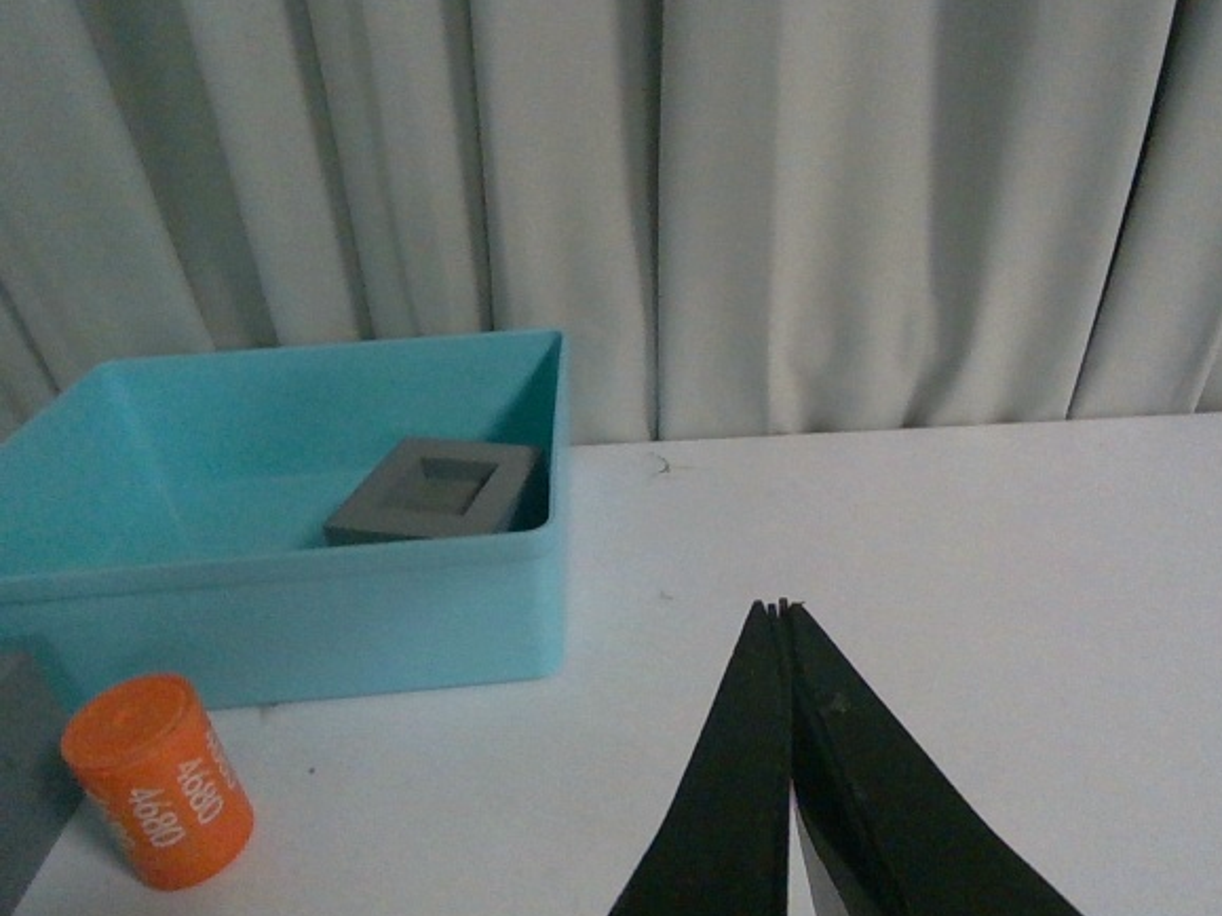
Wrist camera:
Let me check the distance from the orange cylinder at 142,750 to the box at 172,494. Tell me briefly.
That's roughly 342mm.
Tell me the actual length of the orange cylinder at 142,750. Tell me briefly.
Around 90mm, longest side.
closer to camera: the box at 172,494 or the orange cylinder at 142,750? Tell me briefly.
Should be the orange cylinder.
